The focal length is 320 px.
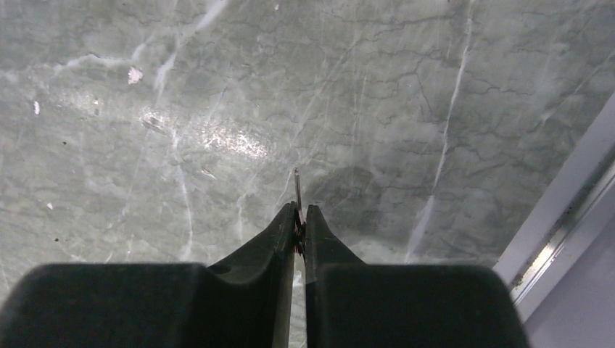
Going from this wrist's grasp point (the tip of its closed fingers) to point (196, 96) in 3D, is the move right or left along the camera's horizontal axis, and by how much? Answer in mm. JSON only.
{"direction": "left", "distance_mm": 51}

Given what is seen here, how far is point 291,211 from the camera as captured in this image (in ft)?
0.443

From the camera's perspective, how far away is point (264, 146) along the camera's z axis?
15.3cm

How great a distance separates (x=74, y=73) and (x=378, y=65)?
15.8 centimetres

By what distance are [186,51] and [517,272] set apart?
187mm

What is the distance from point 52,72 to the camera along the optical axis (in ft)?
0.552

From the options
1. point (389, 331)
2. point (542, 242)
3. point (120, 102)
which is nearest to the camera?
point (389, 331)

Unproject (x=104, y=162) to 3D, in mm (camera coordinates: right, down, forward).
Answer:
(-122, -6, 182)

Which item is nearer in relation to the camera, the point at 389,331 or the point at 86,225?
the point at 389,331

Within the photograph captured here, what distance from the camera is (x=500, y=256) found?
0.144 meters

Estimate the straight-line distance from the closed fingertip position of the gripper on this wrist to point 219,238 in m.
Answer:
0.061

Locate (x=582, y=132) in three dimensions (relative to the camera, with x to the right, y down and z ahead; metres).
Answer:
(0.102, -0.015, 0.118)

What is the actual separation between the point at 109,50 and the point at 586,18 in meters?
0.200

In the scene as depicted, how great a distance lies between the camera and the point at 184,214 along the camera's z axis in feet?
0.596

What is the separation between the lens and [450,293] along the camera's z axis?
32 millimetres

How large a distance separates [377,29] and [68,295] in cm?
12.4

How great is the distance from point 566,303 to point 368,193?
4.37 inches

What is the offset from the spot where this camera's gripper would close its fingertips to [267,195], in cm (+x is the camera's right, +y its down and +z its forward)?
(-1.8, -0.7, 1.4)

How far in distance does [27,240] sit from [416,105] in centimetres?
28.1

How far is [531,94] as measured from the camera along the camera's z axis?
0.386ft

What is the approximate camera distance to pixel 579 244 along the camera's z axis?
0.457 feet

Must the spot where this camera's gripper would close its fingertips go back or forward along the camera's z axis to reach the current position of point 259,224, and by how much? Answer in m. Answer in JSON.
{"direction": "forward", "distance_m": 0.022}

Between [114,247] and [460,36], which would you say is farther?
[114,247]

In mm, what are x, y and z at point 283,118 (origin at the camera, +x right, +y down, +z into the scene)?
(-14, -25, 145)

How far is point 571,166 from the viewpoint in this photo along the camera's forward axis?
0.405 ft

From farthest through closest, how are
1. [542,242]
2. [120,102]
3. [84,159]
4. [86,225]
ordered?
[86,225]
[84,159]
[120,102]
[542,242]

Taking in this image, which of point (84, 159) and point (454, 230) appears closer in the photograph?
point (454, 230)
